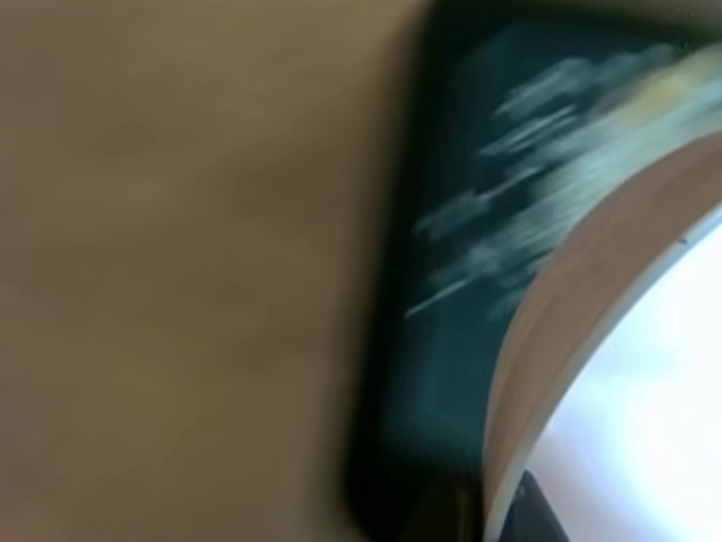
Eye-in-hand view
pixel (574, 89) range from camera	22.6 cm
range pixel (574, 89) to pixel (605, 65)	1.3 cm
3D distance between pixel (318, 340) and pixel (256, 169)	6.8 cm
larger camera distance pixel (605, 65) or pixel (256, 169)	pixel (256, 169)
